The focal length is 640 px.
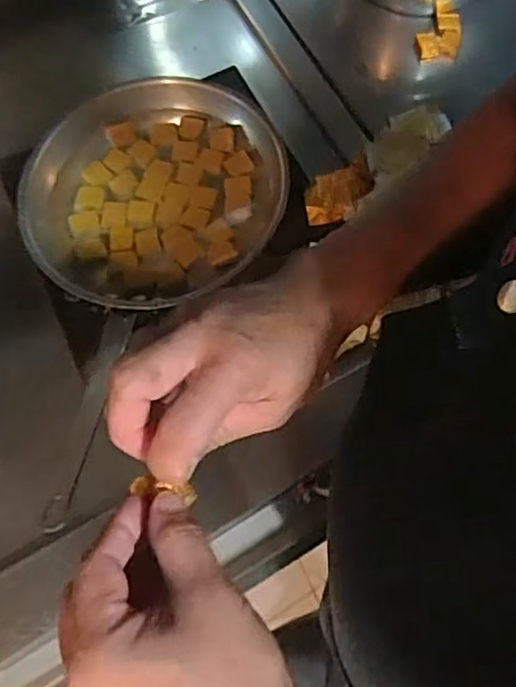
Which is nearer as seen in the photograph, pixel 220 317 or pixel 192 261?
pixel 220 317

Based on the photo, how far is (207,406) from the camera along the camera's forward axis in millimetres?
332

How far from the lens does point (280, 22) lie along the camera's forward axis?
0.82 m

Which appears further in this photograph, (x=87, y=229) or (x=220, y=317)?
(x=87, y=229)

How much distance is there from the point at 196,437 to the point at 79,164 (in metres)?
0.46

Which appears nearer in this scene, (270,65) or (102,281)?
(102,281)

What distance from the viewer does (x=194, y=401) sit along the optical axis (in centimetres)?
33.2

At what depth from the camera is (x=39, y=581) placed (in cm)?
63.9

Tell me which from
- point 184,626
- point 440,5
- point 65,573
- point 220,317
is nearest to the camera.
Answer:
point 184,626

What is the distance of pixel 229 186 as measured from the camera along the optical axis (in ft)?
2.24

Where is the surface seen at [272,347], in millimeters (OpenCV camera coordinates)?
(8, 0, 346)

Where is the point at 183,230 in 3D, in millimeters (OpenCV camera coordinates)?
(-76, -120, 671)

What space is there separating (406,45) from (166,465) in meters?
0.73

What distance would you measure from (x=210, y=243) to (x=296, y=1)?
0.43 m

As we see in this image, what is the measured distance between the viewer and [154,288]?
64.6 cm

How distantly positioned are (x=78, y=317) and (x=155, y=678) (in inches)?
16.32

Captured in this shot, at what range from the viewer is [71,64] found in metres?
0.84

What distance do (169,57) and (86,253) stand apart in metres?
0.34

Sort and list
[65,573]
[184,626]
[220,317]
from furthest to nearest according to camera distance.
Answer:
[65,573] > [220,317] > [184,626]

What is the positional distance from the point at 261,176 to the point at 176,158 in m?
0.10

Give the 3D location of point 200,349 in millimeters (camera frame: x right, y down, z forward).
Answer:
(-28, 1, 338)

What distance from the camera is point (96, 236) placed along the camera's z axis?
0.68 m

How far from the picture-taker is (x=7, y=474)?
66.9cm
